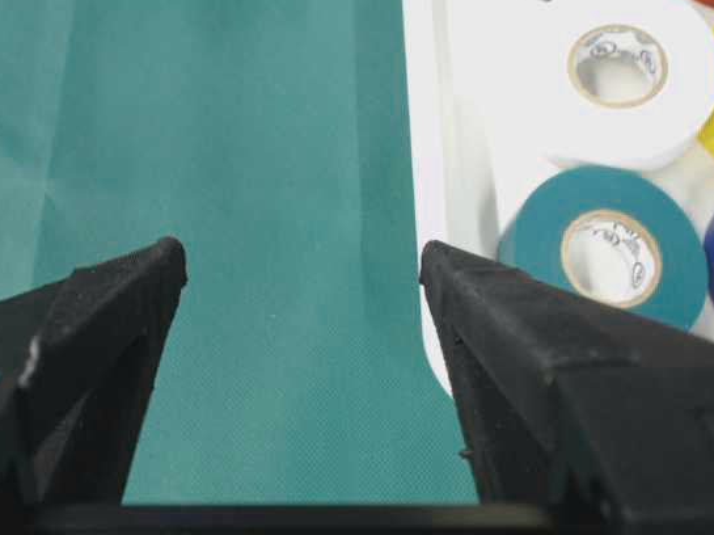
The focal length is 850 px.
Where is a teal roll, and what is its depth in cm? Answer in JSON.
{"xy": [552, 227], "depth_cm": 30.5}
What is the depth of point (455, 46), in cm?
35.5
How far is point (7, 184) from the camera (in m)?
0.314
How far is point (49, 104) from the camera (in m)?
0.328
